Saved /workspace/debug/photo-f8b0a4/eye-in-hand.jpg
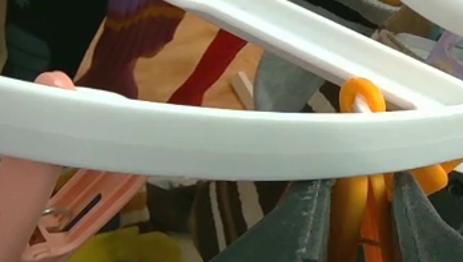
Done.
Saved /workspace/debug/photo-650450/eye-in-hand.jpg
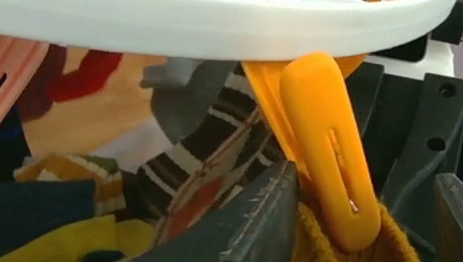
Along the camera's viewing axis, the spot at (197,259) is eighty-seven millimetres out.
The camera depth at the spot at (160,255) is ninety-one millimetres.
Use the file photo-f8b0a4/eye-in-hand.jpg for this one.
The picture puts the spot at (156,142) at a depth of one hundred twenty-two millimetres.
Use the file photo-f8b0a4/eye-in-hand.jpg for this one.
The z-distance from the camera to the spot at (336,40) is one hundred forty-nine millimetres.
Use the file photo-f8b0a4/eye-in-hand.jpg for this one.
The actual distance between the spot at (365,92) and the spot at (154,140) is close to fifty millimetres.
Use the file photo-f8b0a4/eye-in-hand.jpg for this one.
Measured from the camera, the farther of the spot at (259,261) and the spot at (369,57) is the spot at (369,57).
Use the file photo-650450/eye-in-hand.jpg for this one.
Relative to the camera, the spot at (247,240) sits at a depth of ninety-five millimetres.
